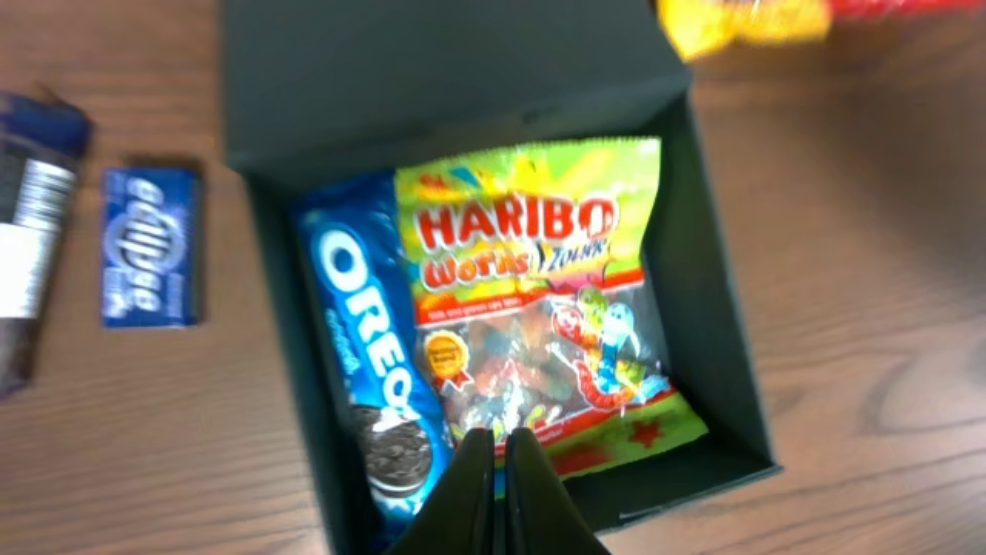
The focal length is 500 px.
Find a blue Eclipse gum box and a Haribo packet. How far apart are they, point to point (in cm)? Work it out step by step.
Blue Eclipse gum box: pixel (151, 193), depth: about 23.6 cm
Haribo packet: pixel (521, 216), depth: about 26.6 cm
Difference in the image plane: about 17.8 cm
Depth difference = 26.6 - 23.6 = 3.0 cm
Straight-line distance = sqrt(difference in the image plane^2 + depth difference^2) = sqrt(17.8^2 + 3.0^2) = 18.1 cm
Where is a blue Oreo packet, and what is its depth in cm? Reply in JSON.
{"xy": [344, 216], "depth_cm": 23.5}
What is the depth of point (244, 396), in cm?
26.0
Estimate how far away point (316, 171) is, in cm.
21.9
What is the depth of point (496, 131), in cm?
22.7
